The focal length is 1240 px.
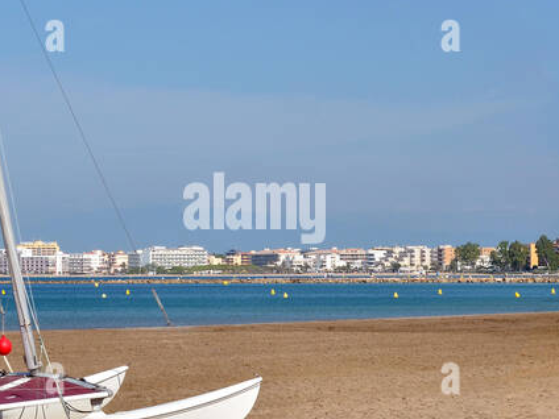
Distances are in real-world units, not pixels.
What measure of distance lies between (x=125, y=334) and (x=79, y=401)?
1253 inches

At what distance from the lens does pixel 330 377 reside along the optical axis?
85.6 ft

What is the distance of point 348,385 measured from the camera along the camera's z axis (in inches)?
957

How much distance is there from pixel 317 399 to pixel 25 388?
7.98m

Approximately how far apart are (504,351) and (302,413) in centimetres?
1519

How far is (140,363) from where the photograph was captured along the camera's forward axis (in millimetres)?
30550

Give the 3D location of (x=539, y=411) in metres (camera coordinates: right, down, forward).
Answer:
(4.06, 3.16, 19.27)

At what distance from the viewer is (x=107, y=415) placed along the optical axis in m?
14.0

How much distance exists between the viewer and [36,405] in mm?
14635

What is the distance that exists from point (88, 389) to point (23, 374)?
84cm

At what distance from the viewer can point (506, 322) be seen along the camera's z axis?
2153 inches

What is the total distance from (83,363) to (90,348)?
19.5 ft

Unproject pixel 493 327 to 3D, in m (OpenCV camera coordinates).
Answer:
(8.53, 4.71, 49.42)

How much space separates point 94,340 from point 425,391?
21.2m

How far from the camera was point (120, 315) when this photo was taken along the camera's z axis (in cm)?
7683

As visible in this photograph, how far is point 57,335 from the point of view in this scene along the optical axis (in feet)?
153

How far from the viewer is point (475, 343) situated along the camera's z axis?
38.0 metres

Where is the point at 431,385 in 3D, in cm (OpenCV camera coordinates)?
(296, 343, 2403)
